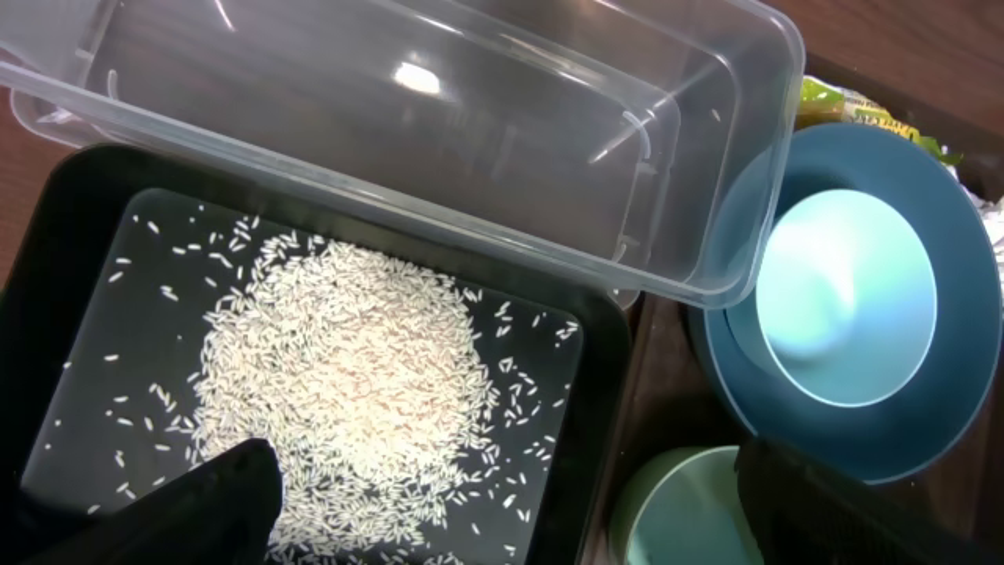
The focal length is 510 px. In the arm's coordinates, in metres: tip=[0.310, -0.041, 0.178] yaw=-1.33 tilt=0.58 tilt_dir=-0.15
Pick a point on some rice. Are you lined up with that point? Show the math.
Rice: at (345, 377)
Where the gripper would land: (421, 372)
Error right in the picture ≈ -0.039 m
Error up in the picture ≈ -0.003 m
Picture right, in the arm's axes = (cos(yaw), sin(yaw)) = (cos(-1.33), sin(-1.33)) = (0.238, -0.971)
Picture up, in the arm's axes = (-sin(yaw), cos(yaw)) = (0.971, 0.238)
Move = error right × picture right + error up × picture up = -0.039 × (0.238, -0.971) + (-0.003) × (0.971, 0.238) = (-0.012, 0.037) m
Goal = tip + move = (0.310, -0.041) + (-0.012, 0.037) = (0.298, -0.004) m
Length of the move = √((-0.012)² + 0.037²) = 0.039 m
Lined up (within 0.02 m)? 0.039 ≥ 0.02, so no
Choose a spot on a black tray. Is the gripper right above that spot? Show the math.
Black tray: at (63, 266)
Where the gripper would land: (421, 372)
Error right in the picture ≈ -0.164 m
Error up in the picture ≈ 0.050 m
Picture right, in the arm's axes = (cos(yaw), sin(yaw)) = (cos(-1.33), sin(-1.33)) = (0.238, -0.971)
Picture up, in the arm's axes = (-sin(yaw), cos(yaw)) = (0.971, 0.238)
Move = error right × picture right + error up × picture up = -0.164 × (0.238, -0.971) + 0.050 × (0.971, 0.238) = (0.010, 0.171) m
Goal = tip + move = (0.310, -0.041) + (0.010, 0.171) = (0.320, 0.130) m
Length of the move = √(0.010² + 0.171²) = 0.171 m
Lined up (within 0.02 m)? 0.171 ≥ 0.02, so no
